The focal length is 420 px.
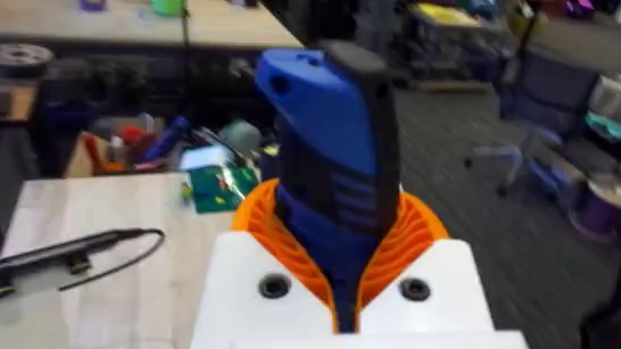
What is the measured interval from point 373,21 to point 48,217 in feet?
13.12

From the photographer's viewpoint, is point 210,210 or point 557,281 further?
point 557,281

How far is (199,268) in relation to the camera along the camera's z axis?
840 mm

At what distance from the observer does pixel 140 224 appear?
0.93 m

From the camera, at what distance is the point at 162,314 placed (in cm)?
73.9

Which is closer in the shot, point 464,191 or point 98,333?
point 98,333

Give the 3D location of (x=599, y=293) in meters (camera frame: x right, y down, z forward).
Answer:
(1.578, 0.652, 2.175)

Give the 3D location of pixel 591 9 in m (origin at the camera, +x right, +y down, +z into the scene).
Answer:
(3.081, -1.810, 4.413)

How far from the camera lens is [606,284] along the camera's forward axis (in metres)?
2.25

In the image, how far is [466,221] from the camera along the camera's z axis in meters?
2.59

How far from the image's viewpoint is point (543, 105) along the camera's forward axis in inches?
95.84

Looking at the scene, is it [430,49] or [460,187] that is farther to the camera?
[430,49]

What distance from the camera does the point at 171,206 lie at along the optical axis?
100.4 centimetres

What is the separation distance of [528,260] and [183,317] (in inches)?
85.92

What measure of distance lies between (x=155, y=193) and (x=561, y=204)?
2.78 m

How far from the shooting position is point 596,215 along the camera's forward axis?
2583mm

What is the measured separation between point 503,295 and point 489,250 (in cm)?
34.2
